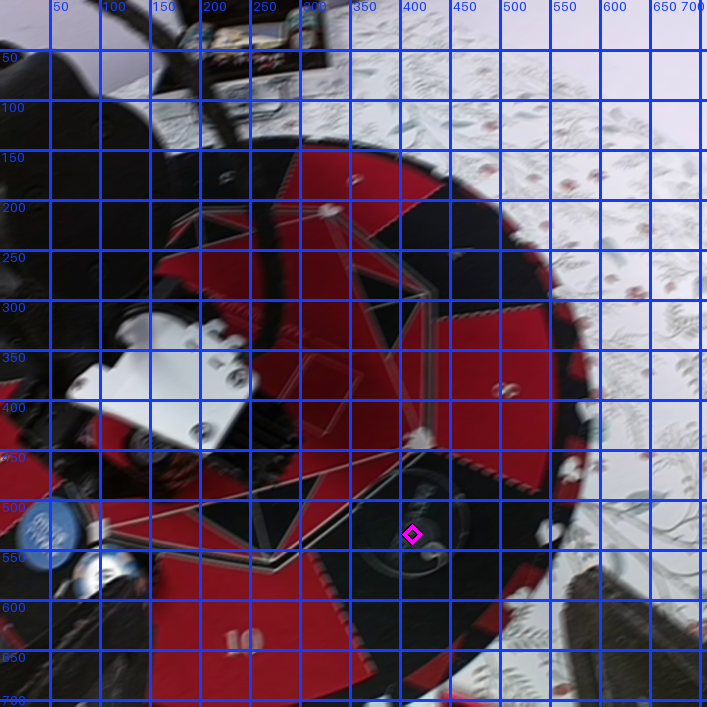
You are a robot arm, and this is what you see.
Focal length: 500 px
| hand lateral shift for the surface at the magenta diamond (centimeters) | right 3 |
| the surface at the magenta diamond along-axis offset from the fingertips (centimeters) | 13 |
